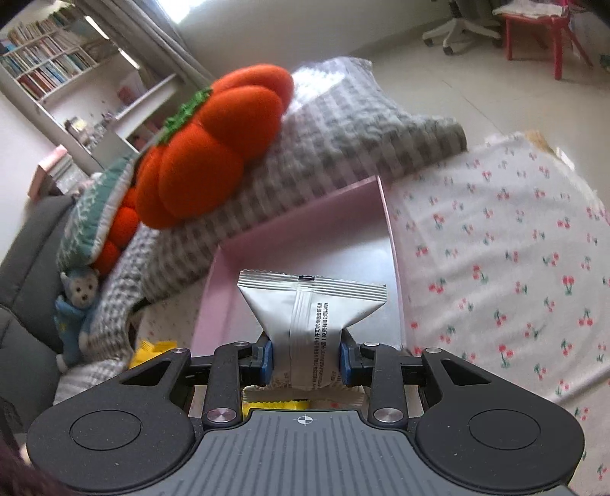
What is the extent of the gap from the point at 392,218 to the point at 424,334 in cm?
14.2

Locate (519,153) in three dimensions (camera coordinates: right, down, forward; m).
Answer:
(0.261, -0.134, 0.258)

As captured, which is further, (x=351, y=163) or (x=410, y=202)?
(x=351, y=163)

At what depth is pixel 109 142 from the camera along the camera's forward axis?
3.652ft

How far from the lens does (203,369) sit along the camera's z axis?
84 mm

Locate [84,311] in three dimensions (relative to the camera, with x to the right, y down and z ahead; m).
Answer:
(-0.609, 0.133, 0.600)

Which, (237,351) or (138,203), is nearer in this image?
(237,351)

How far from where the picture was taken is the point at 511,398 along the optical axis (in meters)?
0.052

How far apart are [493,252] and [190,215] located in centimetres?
41.2

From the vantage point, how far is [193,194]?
14.95 inches

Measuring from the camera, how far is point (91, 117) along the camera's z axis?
1302 mm

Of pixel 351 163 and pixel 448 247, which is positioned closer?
pixel 448 247

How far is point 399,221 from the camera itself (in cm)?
31.1

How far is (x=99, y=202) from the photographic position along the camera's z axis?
618mm

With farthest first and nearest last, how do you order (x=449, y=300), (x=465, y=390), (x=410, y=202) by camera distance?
(x=410, y=202) > (x=449, y=300) > (x=465, y=390)

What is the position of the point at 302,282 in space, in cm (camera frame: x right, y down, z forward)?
(-0.2, 0.9, 12.7)

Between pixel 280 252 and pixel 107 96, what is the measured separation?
2.162 metres

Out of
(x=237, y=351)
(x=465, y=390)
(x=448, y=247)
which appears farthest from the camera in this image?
(x=448, y=247)

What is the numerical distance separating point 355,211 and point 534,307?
0.229 m

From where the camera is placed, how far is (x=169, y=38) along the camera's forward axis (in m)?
1.338

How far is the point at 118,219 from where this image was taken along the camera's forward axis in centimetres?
68.4

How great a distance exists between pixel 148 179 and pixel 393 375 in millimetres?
475

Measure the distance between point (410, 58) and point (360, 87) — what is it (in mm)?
1362
